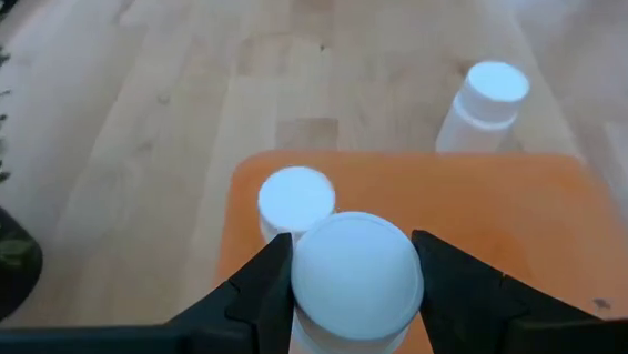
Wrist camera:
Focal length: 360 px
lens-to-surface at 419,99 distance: 30 cm
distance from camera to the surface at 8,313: 20 cm
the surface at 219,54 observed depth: 34 cm
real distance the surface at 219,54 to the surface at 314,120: 12 cm
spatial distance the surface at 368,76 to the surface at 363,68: 1 cm
